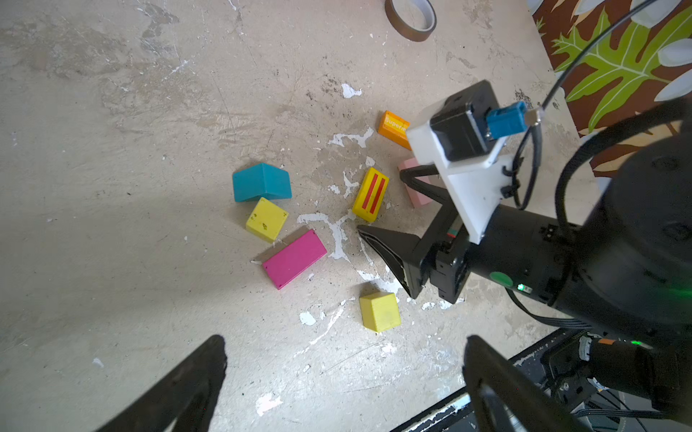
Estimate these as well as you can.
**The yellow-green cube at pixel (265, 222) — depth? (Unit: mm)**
226

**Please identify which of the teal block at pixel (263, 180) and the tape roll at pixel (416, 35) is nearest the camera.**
teal block

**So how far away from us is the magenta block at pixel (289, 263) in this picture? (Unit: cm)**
24.0

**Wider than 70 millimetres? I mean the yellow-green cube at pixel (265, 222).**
No

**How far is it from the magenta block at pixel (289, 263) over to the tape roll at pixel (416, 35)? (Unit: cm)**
39.2

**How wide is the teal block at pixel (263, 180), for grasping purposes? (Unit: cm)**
3.1

